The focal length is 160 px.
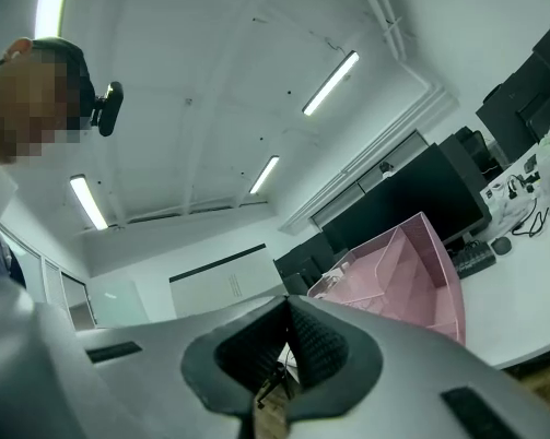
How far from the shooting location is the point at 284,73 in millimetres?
1919

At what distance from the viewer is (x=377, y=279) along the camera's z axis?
0.874ft

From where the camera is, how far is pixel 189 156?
248.4cm

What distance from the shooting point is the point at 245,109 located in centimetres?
225.9

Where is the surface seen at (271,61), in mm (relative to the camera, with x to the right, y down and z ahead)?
(-96, -2107, 1674)

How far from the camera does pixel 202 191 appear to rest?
354.3 cm

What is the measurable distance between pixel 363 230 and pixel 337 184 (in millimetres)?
3082

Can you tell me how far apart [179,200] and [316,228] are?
133.93 inches

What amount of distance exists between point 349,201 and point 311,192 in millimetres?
945

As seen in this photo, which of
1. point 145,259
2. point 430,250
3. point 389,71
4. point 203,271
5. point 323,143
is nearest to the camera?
point 203,271

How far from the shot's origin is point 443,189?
35.7 centimetres

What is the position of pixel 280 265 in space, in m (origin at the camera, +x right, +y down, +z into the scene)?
(0.049, 0.447, 1.564)

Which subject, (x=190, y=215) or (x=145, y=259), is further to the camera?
(x=190, y=215)

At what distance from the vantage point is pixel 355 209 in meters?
0.61

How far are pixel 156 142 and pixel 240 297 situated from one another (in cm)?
269.0

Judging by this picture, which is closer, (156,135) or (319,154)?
(156,135)

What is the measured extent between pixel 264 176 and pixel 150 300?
314.8 centimetres

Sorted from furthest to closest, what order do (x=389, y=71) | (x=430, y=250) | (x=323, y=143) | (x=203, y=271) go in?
(x=323, y=143)
(x=389, y=71)
(x=430, y=250)
(x=203, y=271)

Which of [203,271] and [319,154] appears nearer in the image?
[203,271]

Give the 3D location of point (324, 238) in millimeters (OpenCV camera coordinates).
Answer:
(398, 160, 1304)

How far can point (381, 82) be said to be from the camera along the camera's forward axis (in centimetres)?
209.4

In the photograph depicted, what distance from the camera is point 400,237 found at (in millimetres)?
400

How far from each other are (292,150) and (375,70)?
7.980 feet
